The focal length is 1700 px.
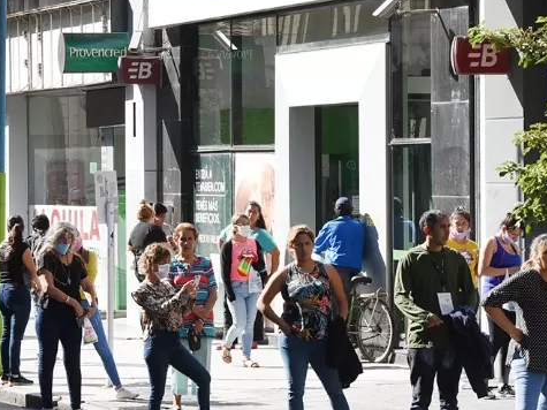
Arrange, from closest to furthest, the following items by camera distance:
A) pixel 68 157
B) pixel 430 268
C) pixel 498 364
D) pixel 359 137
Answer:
pixel 430 268, pixel 498 364, pixel 359 137, pixel 68 157

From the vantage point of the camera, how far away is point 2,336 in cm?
1819

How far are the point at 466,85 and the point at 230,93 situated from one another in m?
5.33

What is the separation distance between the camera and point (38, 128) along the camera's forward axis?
2873 cm

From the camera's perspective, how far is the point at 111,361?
52.8ft

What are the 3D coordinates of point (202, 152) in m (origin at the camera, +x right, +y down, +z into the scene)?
(-0.98, -0.72, 23.16)

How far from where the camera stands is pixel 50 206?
27946 millimetres

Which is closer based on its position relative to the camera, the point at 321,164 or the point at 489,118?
the point at 489,118

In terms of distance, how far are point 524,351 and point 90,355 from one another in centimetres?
1086

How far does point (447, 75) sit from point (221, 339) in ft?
18.7

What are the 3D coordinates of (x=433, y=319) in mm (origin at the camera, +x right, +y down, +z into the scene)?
(1091, 781, 11626)

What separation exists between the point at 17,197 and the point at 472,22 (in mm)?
13092

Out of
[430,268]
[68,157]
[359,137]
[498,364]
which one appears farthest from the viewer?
[68,157]

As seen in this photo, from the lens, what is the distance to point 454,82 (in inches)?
711

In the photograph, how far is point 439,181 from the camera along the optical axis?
18.3 metres

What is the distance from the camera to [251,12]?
21386 millimetres

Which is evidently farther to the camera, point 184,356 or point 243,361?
point 243,361

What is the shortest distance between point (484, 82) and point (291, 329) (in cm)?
576

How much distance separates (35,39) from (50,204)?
9.09 ft

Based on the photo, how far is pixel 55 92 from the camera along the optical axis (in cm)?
2770

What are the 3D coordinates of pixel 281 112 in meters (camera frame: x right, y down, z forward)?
(0.10, -1.16, 21.20)

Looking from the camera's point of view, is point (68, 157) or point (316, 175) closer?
point (316, 175)

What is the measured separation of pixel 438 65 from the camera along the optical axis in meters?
18.3
